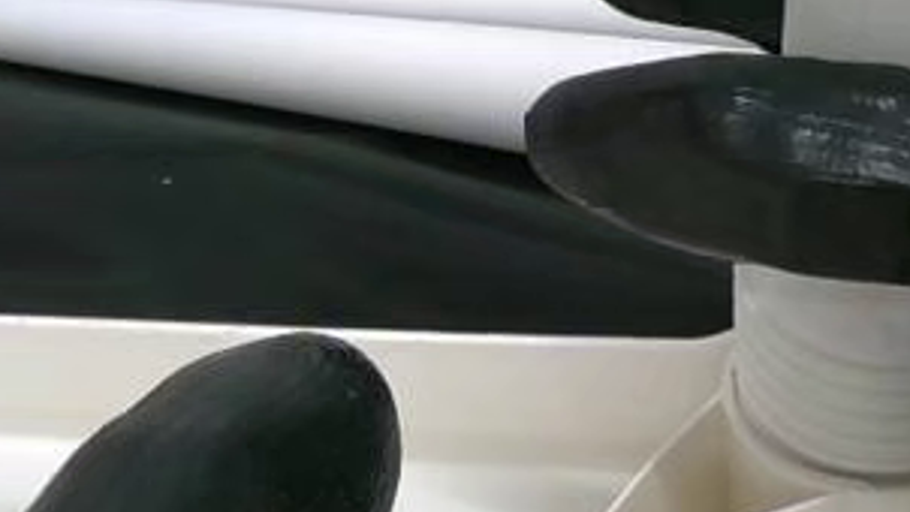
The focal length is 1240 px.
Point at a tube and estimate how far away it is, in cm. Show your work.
Location: (441, 79)
Edges: (292, 110), (300, 14)
Size in the image = √((300 - 292)² + (110 - 14)²) = 96 px
True size ≈ 2.7 cm
Depth = focal length · true size / size in the image = 1240 · 2.7 / 96 = 34.9 cm
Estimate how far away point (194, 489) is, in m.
0.071
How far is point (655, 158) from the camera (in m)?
0.134
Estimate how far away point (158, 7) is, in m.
0.370
